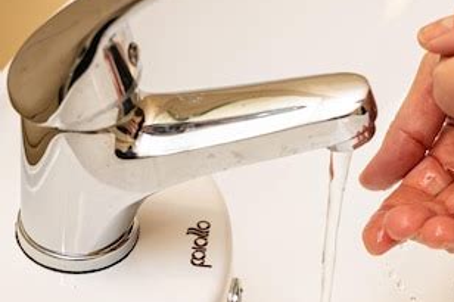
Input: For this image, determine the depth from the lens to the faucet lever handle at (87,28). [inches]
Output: 26.8 in.
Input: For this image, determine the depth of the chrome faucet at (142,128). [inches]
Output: 28.2 in.
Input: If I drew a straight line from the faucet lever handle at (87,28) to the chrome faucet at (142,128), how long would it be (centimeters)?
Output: 5.8 cm.
